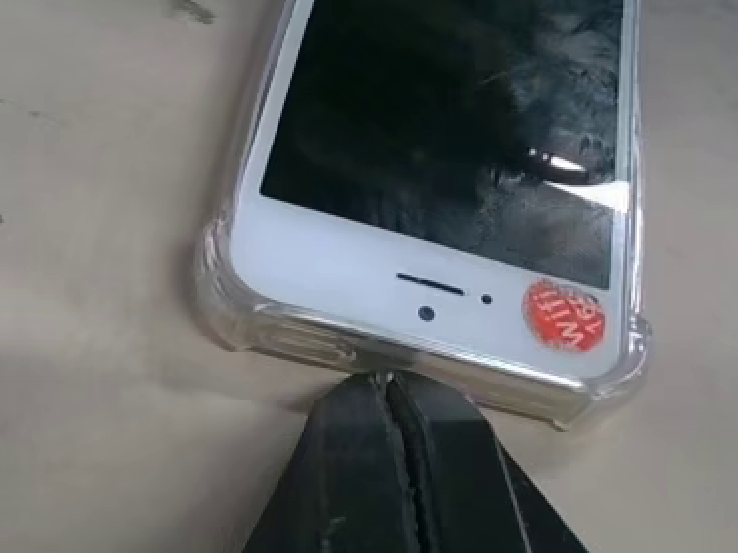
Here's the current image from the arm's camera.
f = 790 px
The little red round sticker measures 0.5 in across.
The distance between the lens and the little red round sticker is 4.1 in.
